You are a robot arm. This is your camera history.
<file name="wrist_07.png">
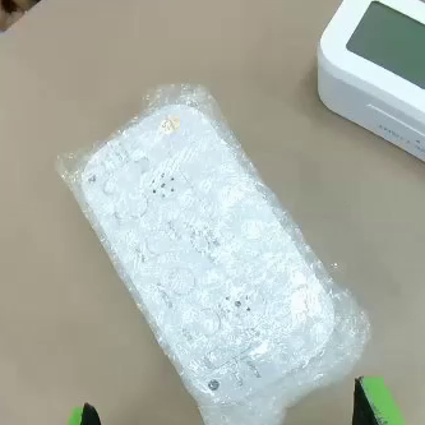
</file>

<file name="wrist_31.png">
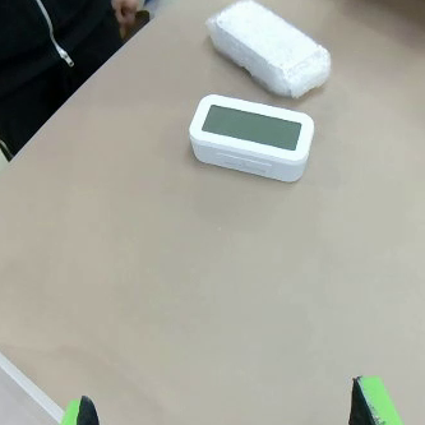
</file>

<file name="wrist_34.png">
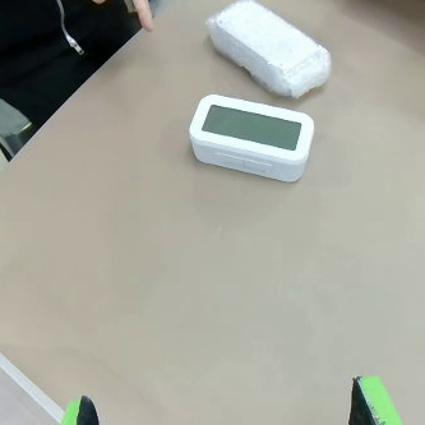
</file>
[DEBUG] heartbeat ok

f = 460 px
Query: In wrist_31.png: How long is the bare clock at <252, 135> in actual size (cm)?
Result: 13.5 cm
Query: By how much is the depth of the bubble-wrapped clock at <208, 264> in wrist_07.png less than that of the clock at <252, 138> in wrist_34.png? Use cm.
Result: 29.7 cm
